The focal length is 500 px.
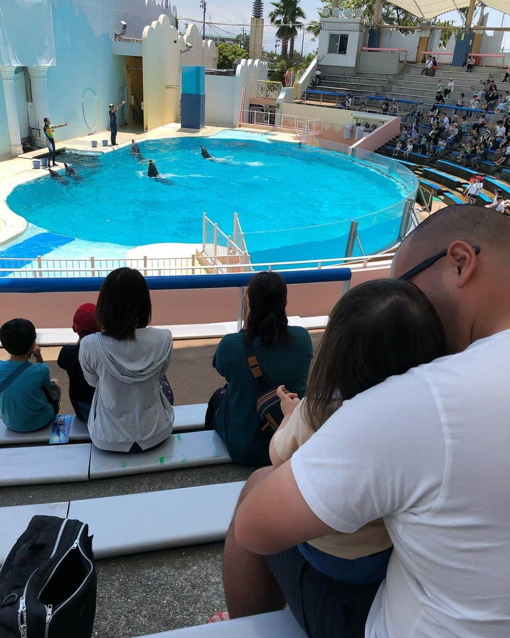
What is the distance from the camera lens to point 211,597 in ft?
4.61

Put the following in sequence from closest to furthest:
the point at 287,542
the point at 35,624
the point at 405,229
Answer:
1. the point at 287,542
2. the point at 35,624
3. the point at 405,229

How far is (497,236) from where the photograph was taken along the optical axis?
2.92ft

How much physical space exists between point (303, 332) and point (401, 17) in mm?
52097

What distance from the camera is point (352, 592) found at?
1041mm

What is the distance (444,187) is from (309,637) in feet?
53.6

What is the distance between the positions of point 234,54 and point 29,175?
99.4 feet

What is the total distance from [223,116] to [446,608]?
81.3 feet

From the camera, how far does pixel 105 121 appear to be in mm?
20656

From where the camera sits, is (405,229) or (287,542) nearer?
(287,542)

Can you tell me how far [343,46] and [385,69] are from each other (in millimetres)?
2685

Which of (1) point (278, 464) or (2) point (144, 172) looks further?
(2) point (144, 172)

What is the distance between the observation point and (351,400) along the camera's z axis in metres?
0.72

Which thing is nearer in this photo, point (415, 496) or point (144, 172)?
point (415, 496)

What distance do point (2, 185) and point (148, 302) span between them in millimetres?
12161

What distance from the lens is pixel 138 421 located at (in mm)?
1968

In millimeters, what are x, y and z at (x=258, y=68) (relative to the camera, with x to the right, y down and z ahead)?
(184, -13002, 25891)

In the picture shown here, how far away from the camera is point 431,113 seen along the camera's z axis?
20.4 metres

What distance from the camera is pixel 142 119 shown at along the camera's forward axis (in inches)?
920

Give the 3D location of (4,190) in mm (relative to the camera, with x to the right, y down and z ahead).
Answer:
(-6007, -3086, 11961)

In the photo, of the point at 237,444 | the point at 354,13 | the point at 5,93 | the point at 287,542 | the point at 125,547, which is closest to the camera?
the point at 287,542

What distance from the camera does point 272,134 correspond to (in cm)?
2106

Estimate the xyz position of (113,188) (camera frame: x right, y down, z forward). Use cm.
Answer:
(-392, -360, 1381)
